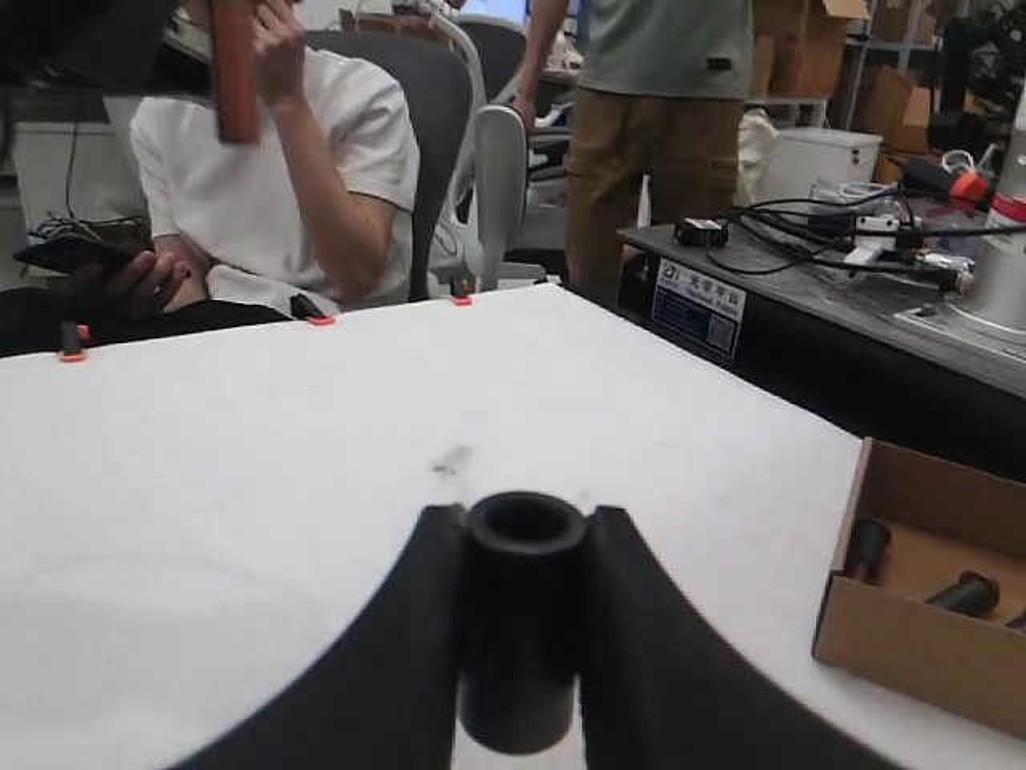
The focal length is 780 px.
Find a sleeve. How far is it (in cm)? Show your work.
Position in the image: (375, 153)
Opposite edges: (368, 194), (403, 94)
Size in pixels = sqrt((403 - 368)**2 + (194 - 94)**2) = 106 px
True size ~ 13.5 cm
Distance = focal length * true size / size in pixels = 780 * 13.5 / 106 = 99.3 cm
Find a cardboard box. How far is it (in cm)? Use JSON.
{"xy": [767, 64], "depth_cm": 328.8}
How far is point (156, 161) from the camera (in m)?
0.964
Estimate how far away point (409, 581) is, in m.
0.093
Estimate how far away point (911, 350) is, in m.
0.605
